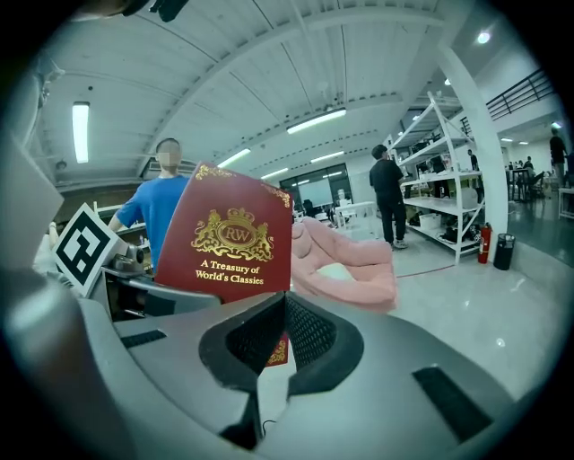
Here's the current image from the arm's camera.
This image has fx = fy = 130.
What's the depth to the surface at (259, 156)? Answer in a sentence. Relative to the camera, the surface at (259, 156) sits at a depth of 4.12m.
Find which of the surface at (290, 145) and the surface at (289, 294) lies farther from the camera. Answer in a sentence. Out of the surface at (290, 145) and the surface at (289, 294), the one further from the camera is the surface at (290, 145).
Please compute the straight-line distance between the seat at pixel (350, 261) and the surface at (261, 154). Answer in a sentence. The segment joining the seat at pixel (350, 261) and the surface at (261, 154) has a length of 4.27m.
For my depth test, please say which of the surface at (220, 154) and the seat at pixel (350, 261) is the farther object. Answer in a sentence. In terms of distance to the camera, between the surface at (220, 154) and the seat at pixel (350, 261) the larger belongs to the surface at (220, 154).
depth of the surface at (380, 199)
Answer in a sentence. In camera coordinates, the surface at (380, 199) has a depth of 1.88m.
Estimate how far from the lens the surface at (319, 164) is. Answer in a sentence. The surface at (319, 164) is at a depth of 5.45m.
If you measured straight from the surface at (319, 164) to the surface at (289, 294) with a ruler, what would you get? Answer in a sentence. The 3D distance between the surface at (319, 164) and the surface at (289, 294) comes to 6.18m.
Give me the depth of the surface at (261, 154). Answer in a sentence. The camera sees the surface at (261, 154) at a depth of 4.05m.
